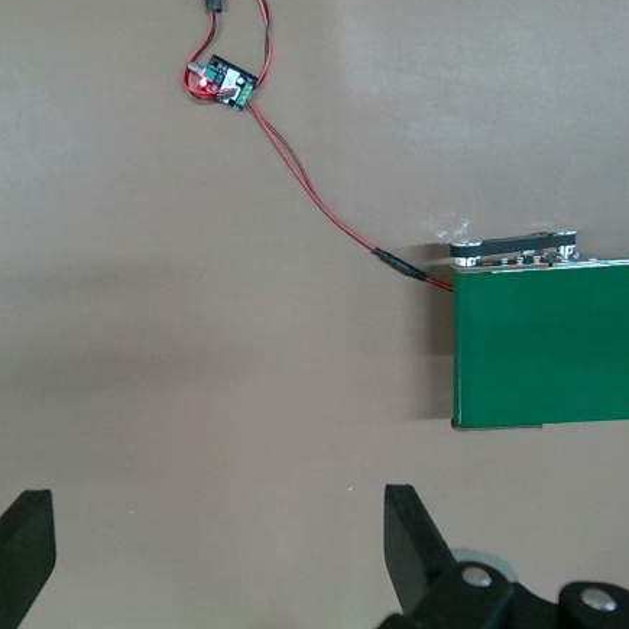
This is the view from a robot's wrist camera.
1. After a 11 inches push forward along its pointing axis, is the end effector still shy of the small circuit board near (226, 75)? Write 1 for yes and 0 for no.
1
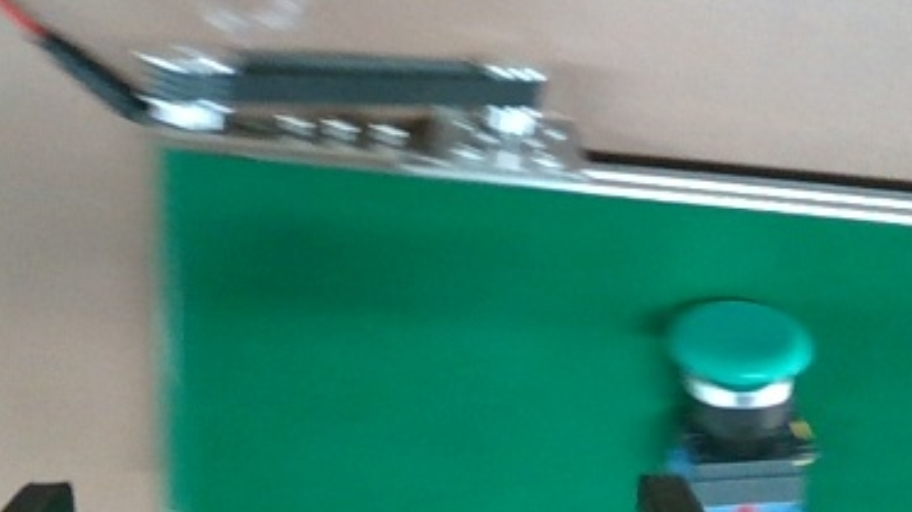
2. After a 2 inches push forward along its pointing axis, is the end effector still shy of the green button? Write 1 for yes and 0 for no.
1
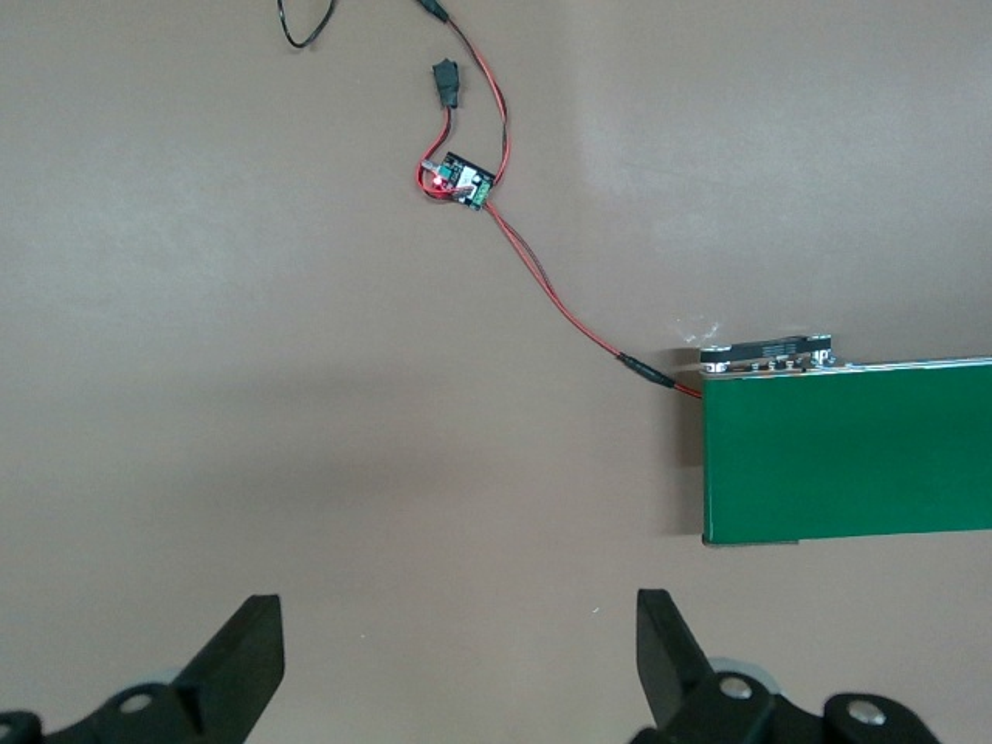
3. After a 10 inches push forward along its pointing axis, is the end effector still shy of the small circuit board near (462, 177)? Write 1 for yes and 0 for no.
1
